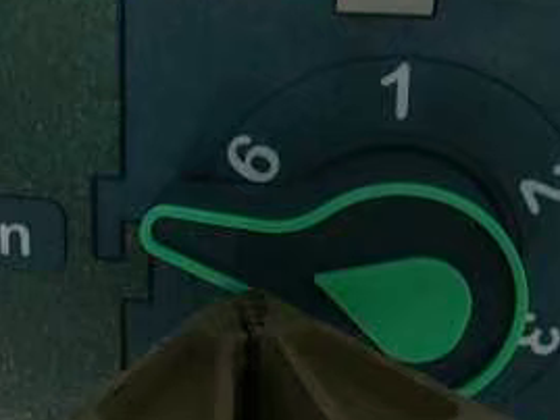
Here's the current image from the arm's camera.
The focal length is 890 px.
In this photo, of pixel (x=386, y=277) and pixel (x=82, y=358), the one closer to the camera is pixel (x=386, y=277).
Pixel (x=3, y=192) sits 0.16 m from the camera.
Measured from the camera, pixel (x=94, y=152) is 0.16 m away.
